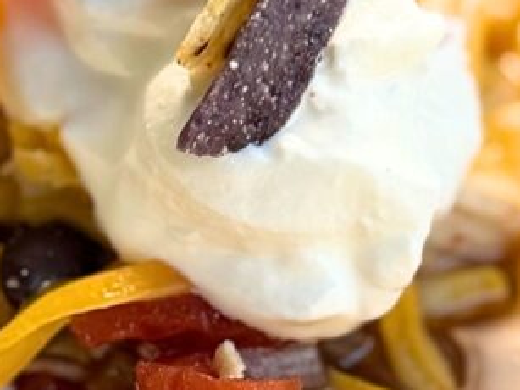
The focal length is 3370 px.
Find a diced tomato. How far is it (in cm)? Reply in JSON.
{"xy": [163, 324], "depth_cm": 34.7}
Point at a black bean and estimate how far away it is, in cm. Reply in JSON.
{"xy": [46, 260], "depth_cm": 35.5}
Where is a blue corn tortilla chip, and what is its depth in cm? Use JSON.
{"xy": [287, 17], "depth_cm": 33.0}
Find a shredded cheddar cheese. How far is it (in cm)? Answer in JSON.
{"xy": [5, 350], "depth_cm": 34.4}
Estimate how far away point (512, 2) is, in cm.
40.4
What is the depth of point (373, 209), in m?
0.338
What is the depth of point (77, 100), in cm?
35.6
